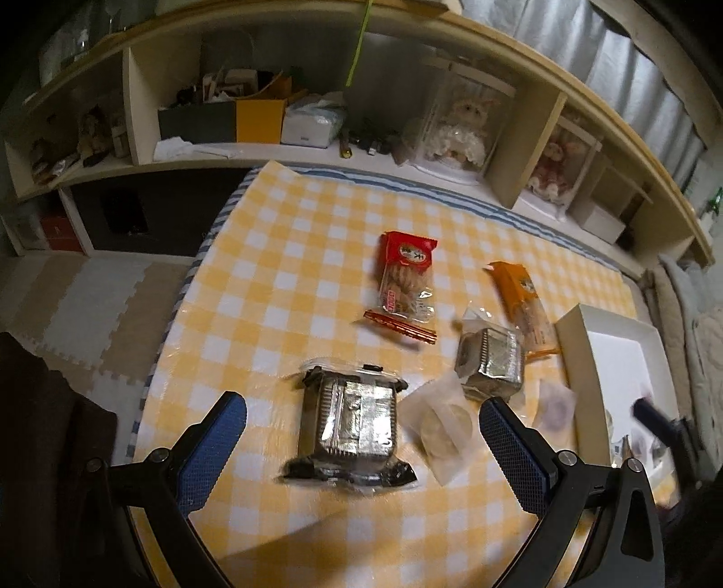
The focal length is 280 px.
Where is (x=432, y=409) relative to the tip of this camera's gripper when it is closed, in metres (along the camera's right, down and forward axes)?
(0.055, 0.038, 0.079)

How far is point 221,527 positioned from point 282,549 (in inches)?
1.83

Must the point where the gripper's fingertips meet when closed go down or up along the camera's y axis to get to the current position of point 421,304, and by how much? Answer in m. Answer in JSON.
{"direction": "up", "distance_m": 0.044}

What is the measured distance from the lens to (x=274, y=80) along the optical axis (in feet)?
1.227

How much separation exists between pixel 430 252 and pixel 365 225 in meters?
0.087

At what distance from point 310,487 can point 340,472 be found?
0.094 ft

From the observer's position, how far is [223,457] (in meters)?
0.083

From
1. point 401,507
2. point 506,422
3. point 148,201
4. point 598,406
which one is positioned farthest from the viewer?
point 148,201

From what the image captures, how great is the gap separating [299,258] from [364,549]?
0.888ft

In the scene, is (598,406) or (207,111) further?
(207,111)

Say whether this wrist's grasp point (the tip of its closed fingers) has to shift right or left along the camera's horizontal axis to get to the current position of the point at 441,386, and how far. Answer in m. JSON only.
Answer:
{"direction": "right", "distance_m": 0.060}

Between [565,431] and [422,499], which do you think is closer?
[422,499]

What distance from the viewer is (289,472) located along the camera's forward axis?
174mm

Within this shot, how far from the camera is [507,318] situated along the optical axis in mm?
306

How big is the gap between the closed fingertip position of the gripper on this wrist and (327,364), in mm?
108

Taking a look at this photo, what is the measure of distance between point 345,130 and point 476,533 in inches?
25.33

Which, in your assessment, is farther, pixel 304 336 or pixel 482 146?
pixel 482 146

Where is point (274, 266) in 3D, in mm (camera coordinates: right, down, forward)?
(-85, -47, 272)

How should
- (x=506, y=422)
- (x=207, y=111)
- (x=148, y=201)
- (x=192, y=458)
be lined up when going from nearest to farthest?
(x=192, y=458) < (x=506, y=422) < (x=207, y=111) < (x=148, y=201)

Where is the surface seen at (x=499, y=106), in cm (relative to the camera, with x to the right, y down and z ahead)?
(24.2, -36.4, 36.2)

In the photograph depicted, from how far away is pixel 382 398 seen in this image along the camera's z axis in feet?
0.659

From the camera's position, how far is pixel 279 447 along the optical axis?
19.3cm

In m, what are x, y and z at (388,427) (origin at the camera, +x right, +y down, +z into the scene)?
(0.019, 0.079, 0.191)

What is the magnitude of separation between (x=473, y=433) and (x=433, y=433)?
0.048 metres

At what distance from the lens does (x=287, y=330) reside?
0.801 ft

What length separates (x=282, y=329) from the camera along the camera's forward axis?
24.4 cm

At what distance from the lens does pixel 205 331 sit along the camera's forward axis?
21.5cm
